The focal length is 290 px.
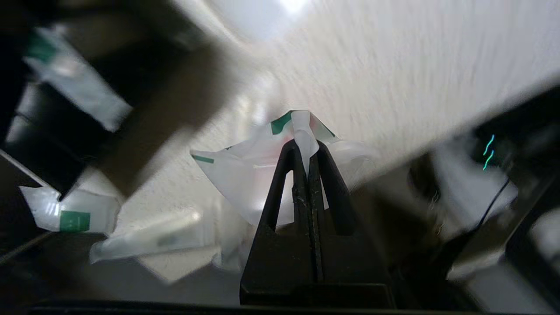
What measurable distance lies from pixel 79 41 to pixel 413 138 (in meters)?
0.257

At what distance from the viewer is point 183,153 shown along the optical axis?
10.44 inches

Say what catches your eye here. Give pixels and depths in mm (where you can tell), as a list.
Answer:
- white sachet [245,175]
- clear-wrapped stick [149,240]
- speckled counter [393,65]: 187 mm

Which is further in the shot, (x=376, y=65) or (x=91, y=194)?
(x=91, y=194)

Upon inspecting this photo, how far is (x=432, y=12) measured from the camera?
0.167 m

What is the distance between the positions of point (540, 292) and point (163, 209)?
1.230ft

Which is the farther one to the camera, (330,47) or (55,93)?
(55,93)

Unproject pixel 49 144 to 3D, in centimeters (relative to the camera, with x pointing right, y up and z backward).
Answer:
(-22.3, 1.7, -27.3)

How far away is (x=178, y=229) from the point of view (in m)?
0.305

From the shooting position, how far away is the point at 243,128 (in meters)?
0.237

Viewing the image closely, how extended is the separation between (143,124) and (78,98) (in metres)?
0.053

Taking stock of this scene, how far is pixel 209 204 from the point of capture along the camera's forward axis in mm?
292

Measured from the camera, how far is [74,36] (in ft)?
0.681

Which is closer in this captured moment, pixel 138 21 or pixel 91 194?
pixel 138 21

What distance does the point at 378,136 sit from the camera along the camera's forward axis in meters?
0.215

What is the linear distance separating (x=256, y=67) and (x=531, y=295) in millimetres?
317

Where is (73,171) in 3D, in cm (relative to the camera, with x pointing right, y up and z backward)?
(-20.2, -0.9, -27.7)

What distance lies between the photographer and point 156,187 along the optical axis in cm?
29.7
